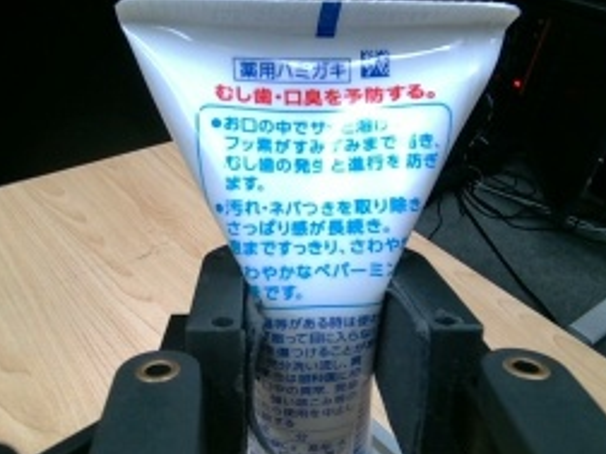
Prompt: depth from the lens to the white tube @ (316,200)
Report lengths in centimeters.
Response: 8.2 cm.

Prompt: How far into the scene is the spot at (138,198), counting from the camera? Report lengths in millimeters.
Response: 482 mm.

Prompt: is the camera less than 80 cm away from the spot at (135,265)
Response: Yes.

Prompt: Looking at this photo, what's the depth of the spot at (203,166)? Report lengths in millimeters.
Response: 81 mm.

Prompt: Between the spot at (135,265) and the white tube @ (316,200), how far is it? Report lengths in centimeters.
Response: 35.5 cm.

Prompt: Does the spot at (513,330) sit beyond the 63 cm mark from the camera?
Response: No.

